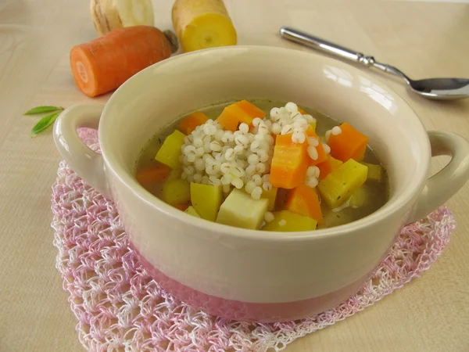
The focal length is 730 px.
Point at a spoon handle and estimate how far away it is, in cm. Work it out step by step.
Location: (336, 50)
Endpoints: (280, 30), (408, 78)
Size in the image = √((408 − 280)² + (78 − 30)²) = 137 px
Actual size ≈ 9.5 cm
Distance = focal length × actual size / size in the image = 730 × 9.5 / 137 = 50.6 cm
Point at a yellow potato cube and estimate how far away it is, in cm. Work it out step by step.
Location: (290, 222)
Endpoints: (266, 224), (316, 223)
Size in the image = √((316 − 266)² + (224 − 223)²) = 50 px
Actual size ≈ 2.0 cm
Distance = focal length × actual size / size in the image = 730 × 2.0 / 50 = 29.2 cm
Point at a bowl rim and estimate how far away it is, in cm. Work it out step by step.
Location: (252, 232)
Endpoints: (100, 145), (426, 176)
Size in the image = √((426 − 100)² + (176 − 145)²) = 327 px
Actual size ≈ 11.1 cm
Distance = focal length × actual size / size in the image = 730 × 11.1 / 327 = 24.8 cm
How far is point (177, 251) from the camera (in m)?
0.26
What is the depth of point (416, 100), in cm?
45.6
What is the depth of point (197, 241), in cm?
24.5
